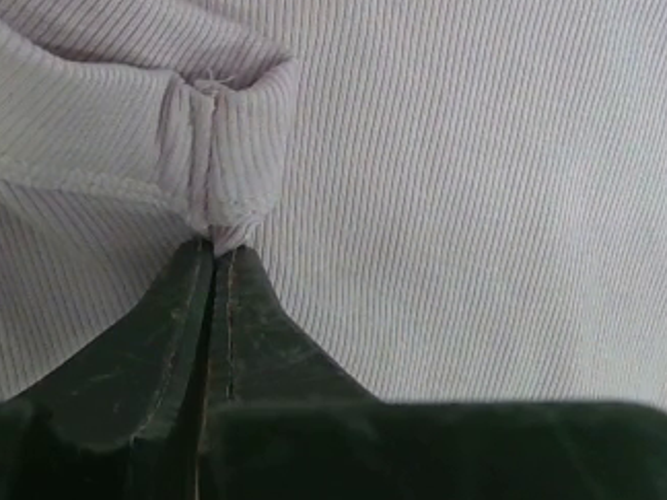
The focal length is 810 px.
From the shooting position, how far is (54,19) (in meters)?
0.12

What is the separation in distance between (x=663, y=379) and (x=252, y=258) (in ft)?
0.44

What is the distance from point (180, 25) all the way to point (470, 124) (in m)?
0.06

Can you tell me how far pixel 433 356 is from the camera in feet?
0.61

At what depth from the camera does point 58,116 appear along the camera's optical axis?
5.02 inches

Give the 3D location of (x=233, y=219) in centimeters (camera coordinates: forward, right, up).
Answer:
(14.9, -1.9, 0.6)

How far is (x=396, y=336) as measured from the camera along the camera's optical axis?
0.18 m

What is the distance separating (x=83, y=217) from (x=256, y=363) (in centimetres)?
6.4

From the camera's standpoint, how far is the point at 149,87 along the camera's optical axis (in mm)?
132

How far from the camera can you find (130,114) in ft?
0.43

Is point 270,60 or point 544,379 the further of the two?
point 544,379

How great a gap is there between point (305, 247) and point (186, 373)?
0.08 m

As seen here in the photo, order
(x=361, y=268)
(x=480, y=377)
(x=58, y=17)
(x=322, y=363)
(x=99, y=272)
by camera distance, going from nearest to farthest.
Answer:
(x=322, y=363)
(x=58, y=17)
(x=99, y=272)
(x=361, y=268)
(x=480, y=377)

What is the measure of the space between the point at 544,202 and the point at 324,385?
0.354ft

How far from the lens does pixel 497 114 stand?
0.17 metres

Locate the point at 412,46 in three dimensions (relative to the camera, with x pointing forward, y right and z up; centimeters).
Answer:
(15.2, 1.5, 3.9)

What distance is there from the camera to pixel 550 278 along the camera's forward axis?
187 millimetres

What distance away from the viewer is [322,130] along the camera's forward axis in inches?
5.99

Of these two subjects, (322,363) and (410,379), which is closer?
(322,363)

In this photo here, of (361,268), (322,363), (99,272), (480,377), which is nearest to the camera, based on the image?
(322,363)

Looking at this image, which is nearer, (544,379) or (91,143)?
(91,143)

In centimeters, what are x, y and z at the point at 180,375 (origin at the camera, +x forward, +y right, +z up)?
(8.6, -1.6, -1.3)

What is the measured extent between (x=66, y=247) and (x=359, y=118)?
0.06 m
